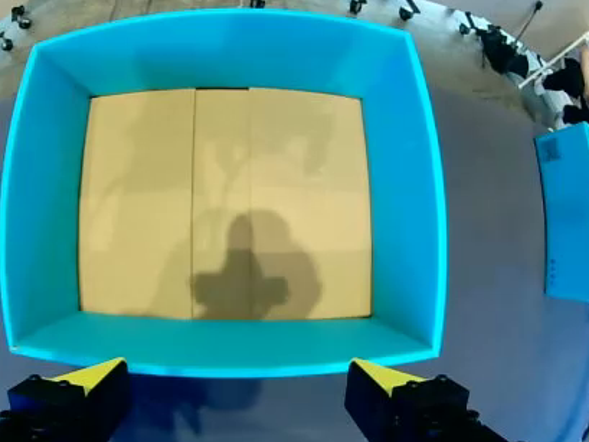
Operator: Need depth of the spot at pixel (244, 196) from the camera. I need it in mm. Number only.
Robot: 339
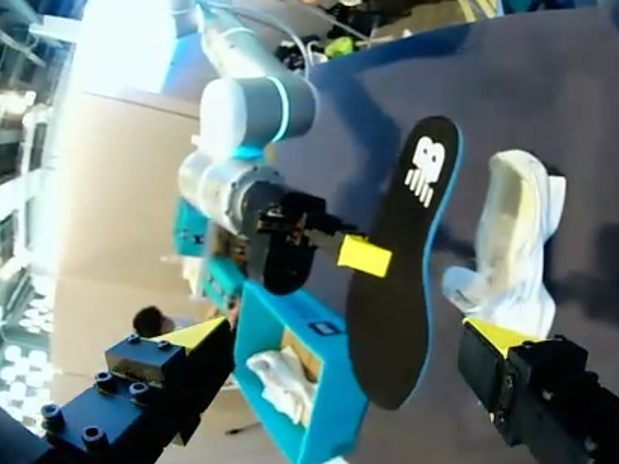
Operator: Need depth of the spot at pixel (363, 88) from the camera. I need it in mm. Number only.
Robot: 701
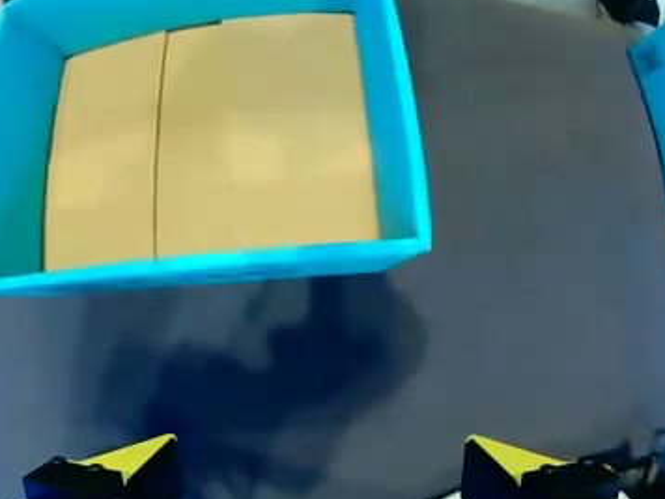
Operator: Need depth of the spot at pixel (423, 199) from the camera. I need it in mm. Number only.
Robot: 227
